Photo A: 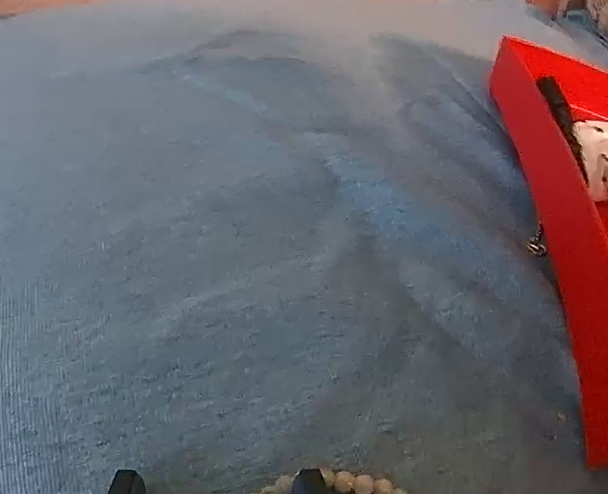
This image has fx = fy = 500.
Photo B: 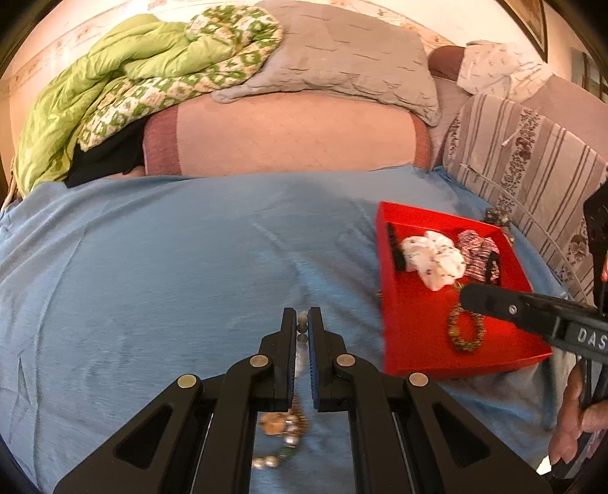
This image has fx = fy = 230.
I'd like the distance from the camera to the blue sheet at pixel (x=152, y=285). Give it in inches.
8.9

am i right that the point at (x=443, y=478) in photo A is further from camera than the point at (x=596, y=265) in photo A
no

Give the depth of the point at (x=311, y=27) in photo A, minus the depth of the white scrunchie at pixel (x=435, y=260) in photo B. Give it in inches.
3.7

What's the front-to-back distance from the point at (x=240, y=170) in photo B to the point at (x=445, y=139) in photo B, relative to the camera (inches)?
3.7

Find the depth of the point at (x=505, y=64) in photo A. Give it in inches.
10.4

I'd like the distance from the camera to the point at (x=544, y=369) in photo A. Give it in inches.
6.5

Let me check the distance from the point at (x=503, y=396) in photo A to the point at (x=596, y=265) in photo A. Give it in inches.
2.4

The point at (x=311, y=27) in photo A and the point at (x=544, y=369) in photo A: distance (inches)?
11.0

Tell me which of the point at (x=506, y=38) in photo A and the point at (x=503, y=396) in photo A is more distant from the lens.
point at (x=506, y=38) in photo A

